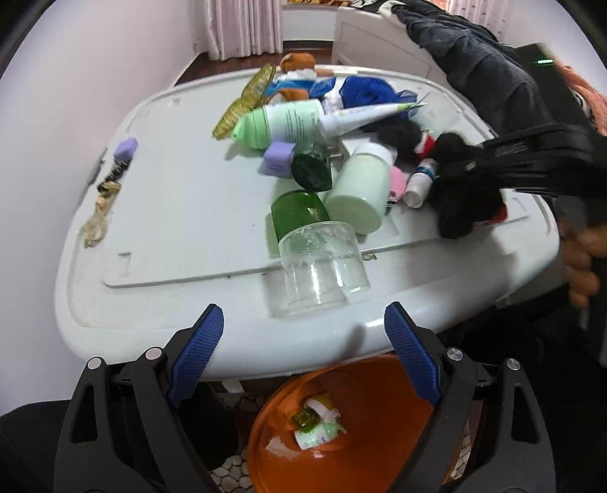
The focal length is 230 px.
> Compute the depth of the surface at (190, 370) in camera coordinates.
Maybe 7.3 cm.
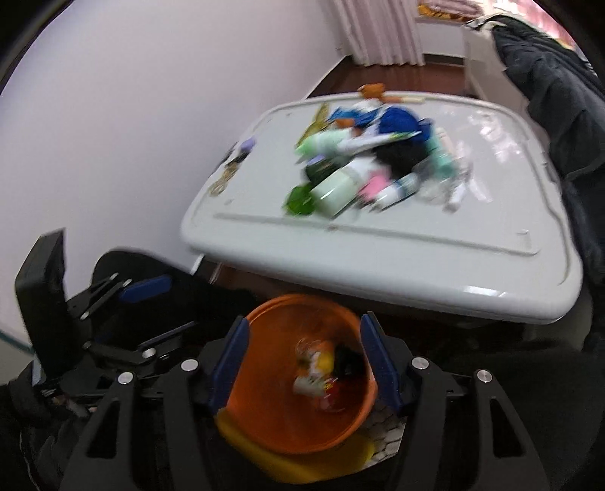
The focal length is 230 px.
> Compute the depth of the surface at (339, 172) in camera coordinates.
Maybe 27.2 cm.
